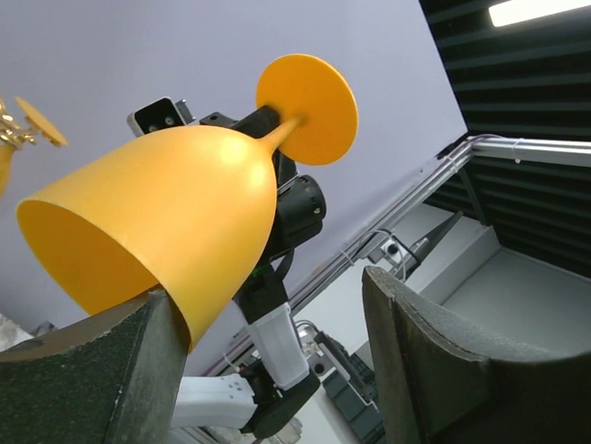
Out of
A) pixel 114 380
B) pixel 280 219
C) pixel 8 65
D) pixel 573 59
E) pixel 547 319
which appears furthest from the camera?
pixel 547 319

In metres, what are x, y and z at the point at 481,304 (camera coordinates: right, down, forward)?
(1.314, 0.584, 2.628)

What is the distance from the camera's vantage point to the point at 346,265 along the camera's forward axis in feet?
2.641

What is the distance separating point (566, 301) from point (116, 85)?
279.5 cm

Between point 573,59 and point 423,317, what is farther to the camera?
point 573,59

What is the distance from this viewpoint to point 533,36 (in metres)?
1.806

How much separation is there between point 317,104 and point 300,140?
29 mm

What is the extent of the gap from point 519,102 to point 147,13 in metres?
2.185

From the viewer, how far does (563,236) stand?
8.127ft

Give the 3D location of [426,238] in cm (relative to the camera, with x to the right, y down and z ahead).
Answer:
(26.7, 3.3, 76.4)

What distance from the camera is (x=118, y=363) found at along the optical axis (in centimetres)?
8.1

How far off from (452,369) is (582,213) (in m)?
2.783

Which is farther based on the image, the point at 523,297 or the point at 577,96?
the point at 523,297

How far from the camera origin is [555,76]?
1.847 meters

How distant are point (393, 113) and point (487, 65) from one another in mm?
1729

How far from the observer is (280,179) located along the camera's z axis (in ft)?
1.005

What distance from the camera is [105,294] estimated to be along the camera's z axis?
0.528 feet

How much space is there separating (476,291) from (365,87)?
2.456 m

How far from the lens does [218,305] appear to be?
14.3cm

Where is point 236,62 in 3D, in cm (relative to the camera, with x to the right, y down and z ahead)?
(-10.3, -27.7, 65.8)

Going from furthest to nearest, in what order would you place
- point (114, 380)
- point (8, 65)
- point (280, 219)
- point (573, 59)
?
1. point (573, 59)
2. point (8, 65)
3. point (280, 219)
4. point (114, 380)

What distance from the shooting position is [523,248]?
2.854 meters

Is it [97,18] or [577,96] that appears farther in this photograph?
[577,96]
